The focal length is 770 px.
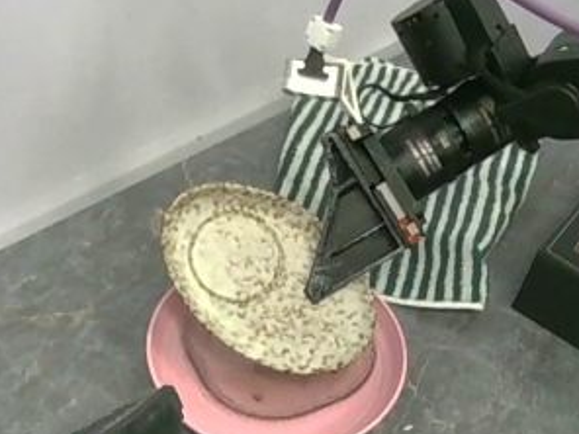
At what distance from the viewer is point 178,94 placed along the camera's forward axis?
783 millimetres

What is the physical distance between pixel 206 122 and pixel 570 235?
38.7cm

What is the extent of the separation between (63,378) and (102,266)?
11.5 cm

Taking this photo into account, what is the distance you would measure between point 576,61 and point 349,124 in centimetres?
16.1

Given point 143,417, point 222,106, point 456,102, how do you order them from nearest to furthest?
point 143,417, point 456,102, point 222,106

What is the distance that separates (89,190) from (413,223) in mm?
333

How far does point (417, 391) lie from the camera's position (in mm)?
606

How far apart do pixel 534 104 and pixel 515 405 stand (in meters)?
0.252

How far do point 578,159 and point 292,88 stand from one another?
0.452m

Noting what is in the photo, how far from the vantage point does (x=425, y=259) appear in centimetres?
69.7

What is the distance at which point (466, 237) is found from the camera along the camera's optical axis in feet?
2.239

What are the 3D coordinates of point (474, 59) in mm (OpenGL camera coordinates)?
(127, 107, -526)

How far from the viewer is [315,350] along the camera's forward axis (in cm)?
55.6

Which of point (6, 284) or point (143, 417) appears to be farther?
point (6, 284)

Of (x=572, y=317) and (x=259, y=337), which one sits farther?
(x=572, y=317)

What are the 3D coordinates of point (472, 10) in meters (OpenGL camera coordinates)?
(0.123, 0.138, -0.519)

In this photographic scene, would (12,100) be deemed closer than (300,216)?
No

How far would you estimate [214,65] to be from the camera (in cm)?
80.2

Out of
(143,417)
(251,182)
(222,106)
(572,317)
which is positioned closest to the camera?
(143,417)

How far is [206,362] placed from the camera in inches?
22.59

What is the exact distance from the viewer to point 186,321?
59.9 cm

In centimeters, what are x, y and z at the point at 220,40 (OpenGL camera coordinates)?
(-6.4, 17.0, -78.7)

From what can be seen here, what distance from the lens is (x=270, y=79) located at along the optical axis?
0.882m
